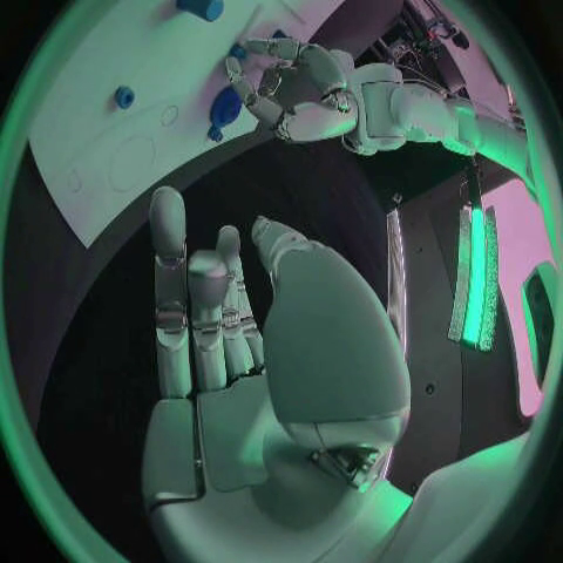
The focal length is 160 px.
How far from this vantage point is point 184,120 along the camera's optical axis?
13.9 centimetres

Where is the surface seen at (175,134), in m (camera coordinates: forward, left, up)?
(0.143, 0.131, 0.151)

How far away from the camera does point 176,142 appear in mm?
156

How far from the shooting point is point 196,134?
0.18 m

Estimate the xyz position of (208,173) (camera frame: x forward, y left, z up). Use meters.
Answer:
(0.312, 0.161, 0.201)

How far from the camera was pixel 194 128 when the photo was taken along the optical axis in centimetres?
16.4

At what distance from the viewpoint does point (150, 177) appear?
15.6cm

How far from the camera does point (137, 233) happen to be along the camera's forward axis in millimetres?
206

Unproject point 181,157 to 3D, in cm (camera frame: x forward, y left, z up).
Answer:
(18.6, 14.8, 15.2)

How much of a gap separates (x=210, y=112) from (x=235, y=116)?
0.139 ft

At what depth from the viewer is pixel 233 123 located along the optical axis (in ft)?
0.77

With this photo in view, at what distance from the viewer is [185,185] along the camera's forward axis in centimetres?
27.1

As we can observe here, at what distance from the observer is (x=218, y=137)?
0.671ft
